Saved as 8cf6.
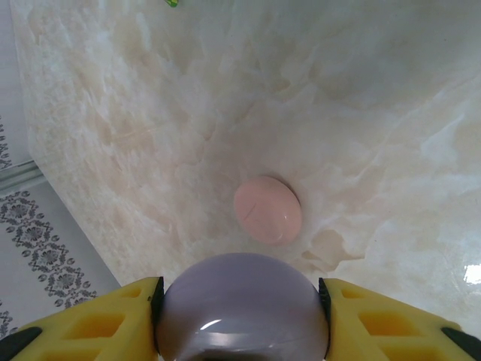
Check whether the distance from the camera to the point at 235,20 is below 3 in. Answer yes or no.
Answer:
No
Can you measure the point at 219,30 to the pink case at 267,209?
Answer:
Around 4.4 in
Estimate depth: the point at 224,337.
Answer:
Around 2.8 in
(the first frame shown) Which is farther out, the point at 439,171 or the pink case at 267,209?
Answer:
The pink case at 267,209
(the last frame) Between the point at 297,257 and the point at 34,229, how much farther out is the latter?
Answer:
Around 15.7 in
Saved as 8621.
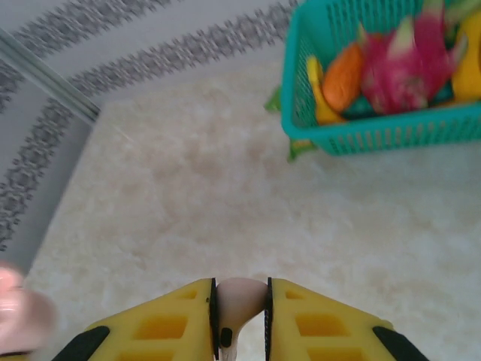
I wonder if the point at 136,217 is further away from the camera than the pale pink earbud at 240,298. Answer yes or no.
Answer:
Yes
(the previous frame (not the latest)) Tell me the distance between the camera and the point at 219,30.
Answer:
Around 6.9 in
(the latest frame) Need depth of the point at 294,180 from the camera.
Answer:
Around 17.3 in
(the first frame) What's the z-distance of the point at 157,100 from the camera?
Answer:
Around 9.6 in
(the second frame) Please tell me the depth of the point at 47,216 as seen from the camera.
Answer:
Around 27.9 in
